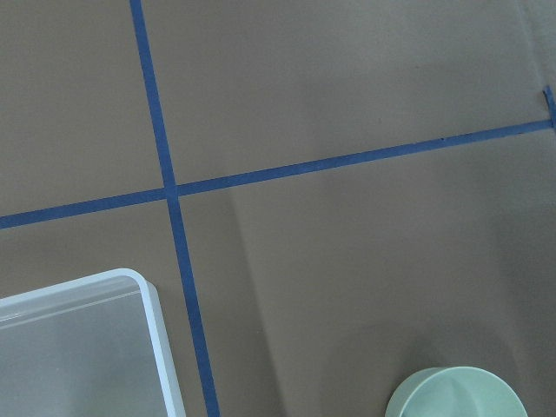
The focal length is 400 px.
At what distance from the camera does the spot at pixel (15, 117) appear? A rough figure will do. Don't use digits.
Thirty-three centimetres
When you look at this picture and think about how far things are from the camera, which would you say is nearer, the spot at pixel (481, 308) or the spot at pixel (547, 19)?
The spot at pixel (481, 308)
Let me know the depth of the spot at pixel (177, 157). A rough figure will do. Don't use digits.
Thirty-five centimetres
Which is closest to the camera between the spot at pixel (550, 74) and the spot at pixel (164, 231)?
The spot at pixel (164, 231)
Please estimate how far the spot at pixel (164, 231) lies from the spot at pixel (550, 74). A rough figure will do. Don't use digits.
Forty-three centimetres
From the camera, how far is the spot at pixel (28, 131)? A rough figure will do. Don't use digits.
Thirty-four centimetres
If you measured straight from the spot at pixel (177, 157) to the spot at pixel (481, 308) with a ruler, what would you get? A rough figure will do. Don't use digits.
Thirty-one centimetres
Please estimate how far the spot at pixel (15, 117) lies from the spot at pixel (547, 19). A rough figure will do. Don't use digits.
Fifty-four centimetres
